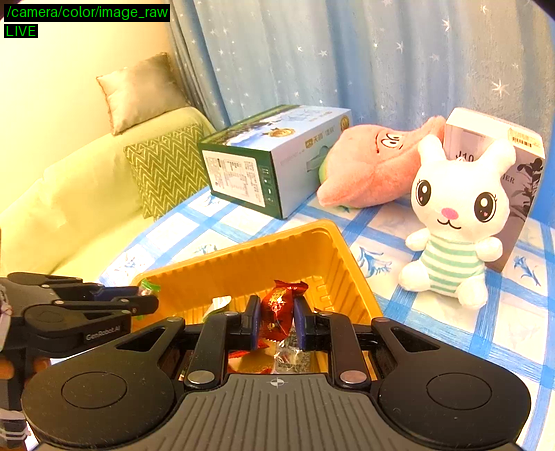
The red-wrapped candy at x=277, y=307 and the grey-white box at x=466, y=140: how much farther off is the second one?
~9.2 centimetres.

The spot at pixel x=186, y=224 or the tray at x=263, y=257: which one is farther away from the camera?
The spot at pixel x=186, y=224.

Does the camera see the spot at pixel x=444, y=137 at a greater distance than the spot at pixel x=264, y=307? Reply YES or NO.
YES.

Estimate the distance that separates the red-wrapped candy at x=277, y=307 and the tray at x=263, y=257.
~17.9 centimetres.

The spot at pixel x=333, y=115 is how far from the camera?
~47.3 centimetres.

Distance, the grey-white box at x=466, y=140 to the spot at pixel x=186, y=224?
~48.4 centimetres.

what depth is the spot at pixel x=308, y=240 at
~30.8 centimetres.

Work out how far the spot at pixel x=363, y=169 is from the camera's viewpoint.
~35.2 centimetres.

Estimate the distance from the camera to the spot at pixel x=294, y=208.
~45.4 centimetres.

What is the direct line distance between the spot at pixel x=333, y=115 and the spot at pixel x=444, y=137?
~27.3 centimetres.

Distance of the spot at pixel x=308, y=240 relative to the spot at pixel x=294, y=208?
~15.6 centimetres.

